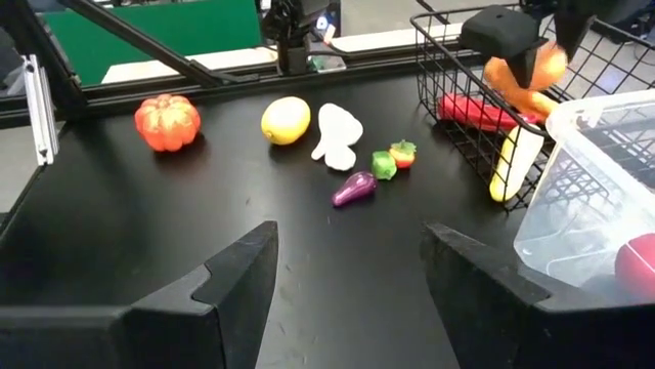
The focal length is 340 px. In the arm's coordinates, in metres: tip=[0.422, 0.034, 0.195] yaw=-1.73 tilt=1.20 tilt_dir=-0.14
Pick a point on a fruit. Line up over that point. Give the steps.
Fruit: pixel (288, 114)
Going straight down, the gripper lands: below the image
Error right in the image ≈ -0.068 m
Error up in the image ≈ 0.308 m
Image right, in the arm's axes = (cos(yaw), sin(yaw)) = (cos(-1.73), sin(-1.73)) = (-0.159, -0.987)
Image up, in the arm's axes = (-sin(yaw), cos(yaw)) = (0.987, -0.159)
Move = error right × image right + error up × image up = -0.068 × (-0.159, -0.987) + 0.308 × (0.987, -0.159) = (0.315, 0.018) m
Goal = tip + move = (0.422, 0.034) + (0.315, 0.018) = (0.737, 0.052) m
Distance to move = √(0.315² + 0.018²) = 0.316 m
Lined up before moving (within 0.02 m)? 0.316 ≥ 0.02, so no
